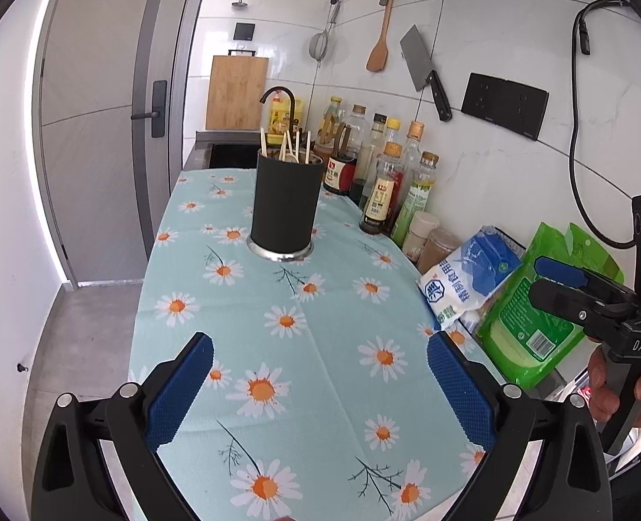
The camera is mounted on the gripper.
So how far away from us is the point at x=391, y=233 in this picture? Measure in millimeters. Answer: 585
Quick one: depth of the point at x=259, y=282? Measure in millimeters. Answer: 386
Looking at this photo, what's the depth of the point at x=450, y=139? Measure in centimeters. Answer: 44.9
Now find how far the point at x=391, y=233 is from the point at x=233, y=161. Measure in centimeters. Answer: 85.9
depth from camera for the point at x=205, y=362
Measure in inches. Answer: 3.9
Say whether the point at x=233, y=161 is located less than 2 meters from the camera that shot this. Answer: Yes
